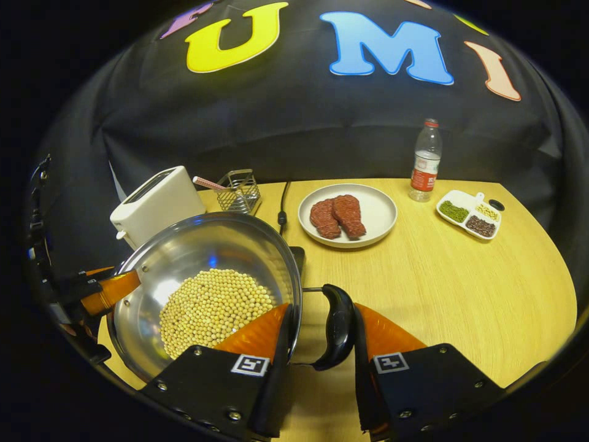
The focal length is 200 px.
[request] Depth reading at the bottle at pixel (426, 160)? Tell me briefly.
[reply] Roughly 34.2 centimetres.
[request] Depth reading at the sectioned dish at pixel (469, 215)? Tell me briefly.
[reply] Roughly 30.8 centimetres.
[request] Depth reading at the counter at pixel (475, 294)? Tell me briefly.
[reply] Roughly 19.1 centimetres.
